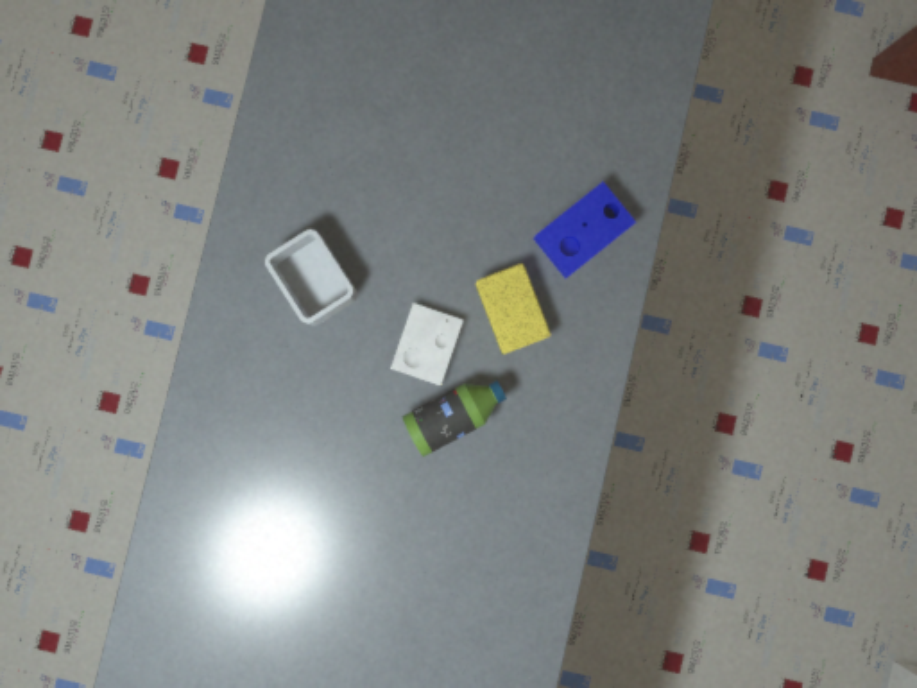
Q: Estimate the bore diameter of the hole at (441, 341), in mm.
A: 20
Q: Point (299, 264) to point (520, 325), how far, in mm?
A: 326
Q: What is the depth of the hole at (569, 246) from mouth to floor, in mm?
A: 14
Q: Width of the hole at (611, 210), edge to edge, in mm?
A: 23
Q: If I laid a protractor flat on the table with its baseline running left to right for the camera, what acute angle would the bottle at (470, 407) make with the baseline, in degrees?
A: 28
